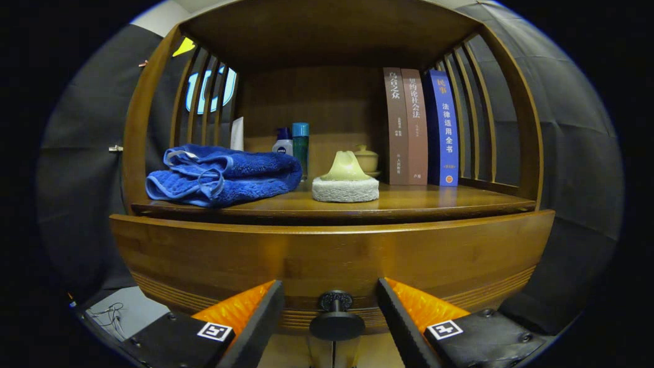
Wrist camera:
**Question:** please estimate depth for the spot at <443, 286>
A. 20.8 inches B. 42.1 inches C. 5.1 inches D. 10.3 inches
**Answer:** C. 5.1 inches

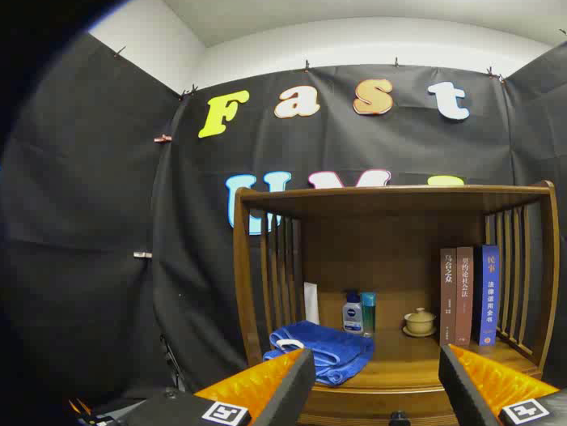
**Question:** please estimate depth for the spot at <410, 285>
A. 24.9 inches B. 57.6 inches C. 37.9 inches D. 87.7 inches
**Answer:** A. 24.9 inches

